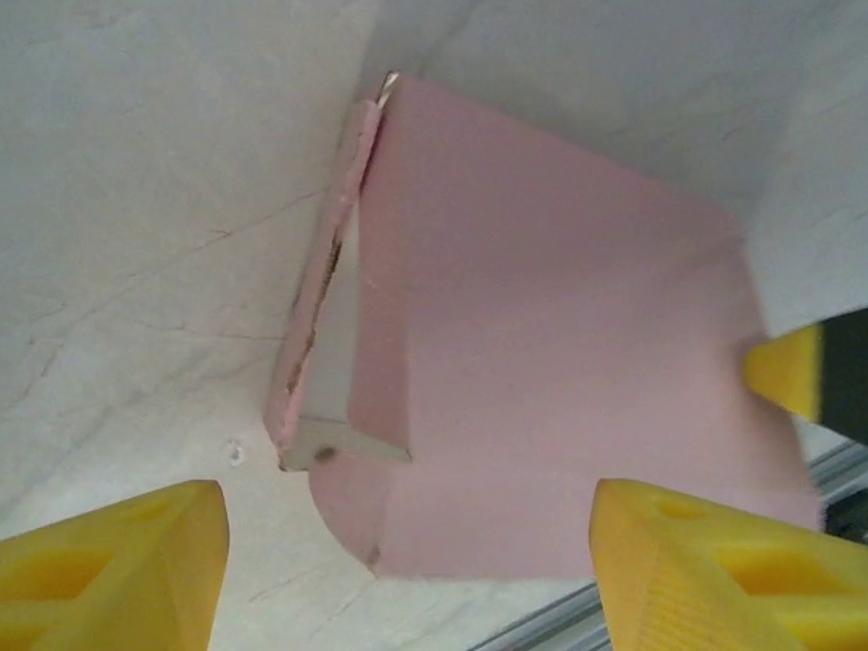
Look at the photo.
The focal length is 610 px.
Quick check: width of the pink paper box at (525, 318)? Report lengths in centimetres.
About 21 cm across.
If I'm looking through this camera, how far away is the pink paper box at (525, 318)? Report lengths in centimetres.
It's roughly 20 cm from the lens.
